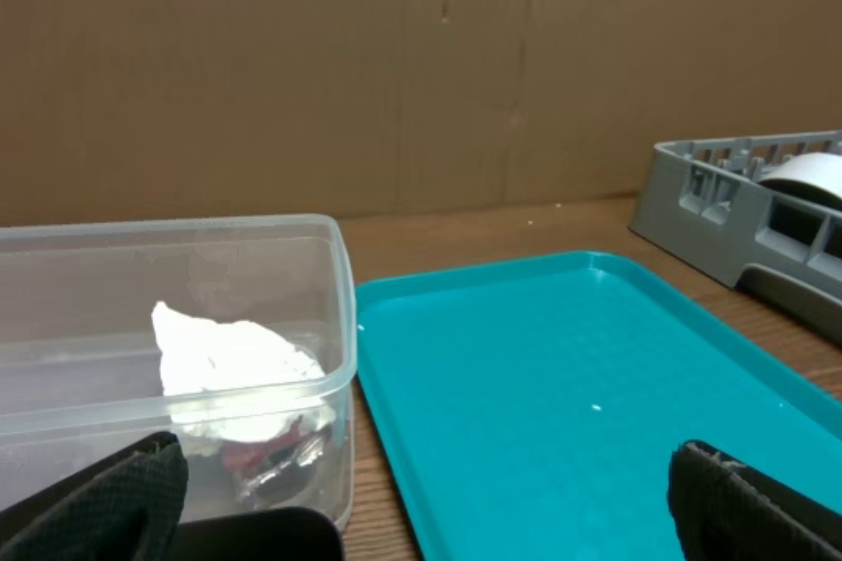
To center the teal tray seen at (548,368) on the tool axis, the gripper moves 8.9 centimetres right and 15.5 centimetres down.
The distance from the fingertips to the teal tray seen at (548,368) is 30.3 centimetres.
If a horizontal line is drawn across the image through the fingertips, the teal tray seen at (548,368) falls above it.
